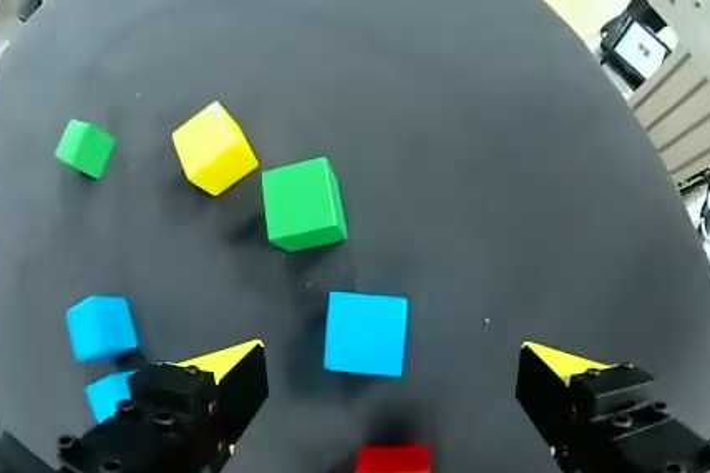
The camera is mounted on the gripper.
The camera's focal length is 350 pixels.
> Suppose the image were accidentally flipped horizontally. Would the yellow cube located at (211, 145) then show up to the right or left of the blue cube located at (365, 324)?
Right
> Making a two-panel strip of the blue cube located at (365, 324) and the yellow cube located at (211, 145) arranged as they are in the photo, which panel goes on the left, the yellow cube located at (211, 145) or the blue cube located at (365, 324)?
The yellow cube
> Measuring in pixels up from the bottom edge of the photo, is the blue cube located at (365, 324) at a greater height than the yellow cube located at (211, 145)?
No
